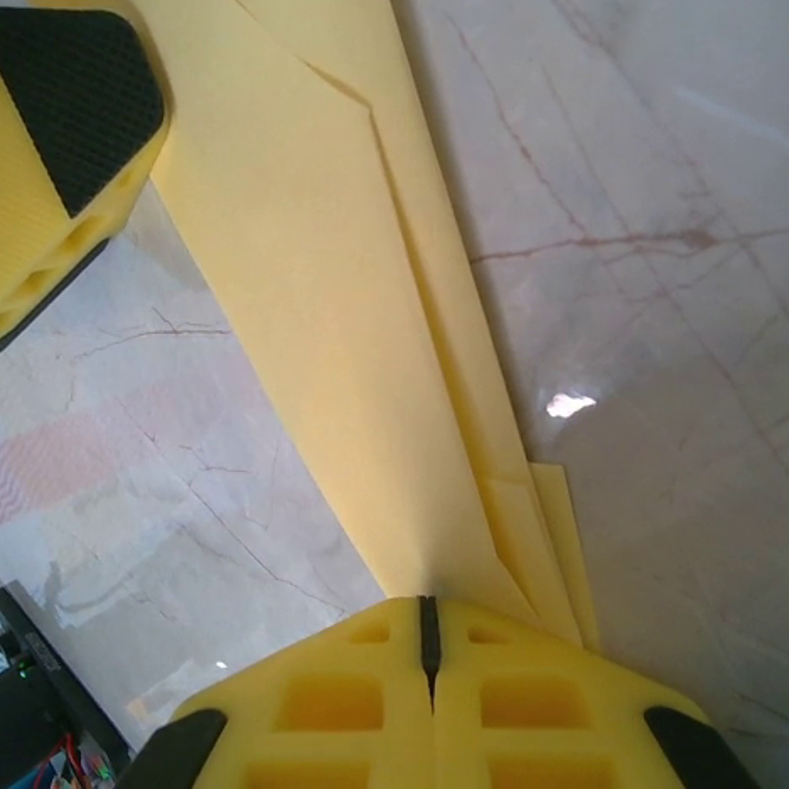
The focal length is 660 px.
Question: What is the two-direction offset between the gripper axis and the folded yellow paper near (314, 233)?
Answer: Go 1.5 centimetres left and 5.4 centimetres up.

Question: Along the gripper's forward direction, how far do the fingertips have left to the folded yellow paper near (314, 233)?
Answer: Around 1.2 centimetres to go.

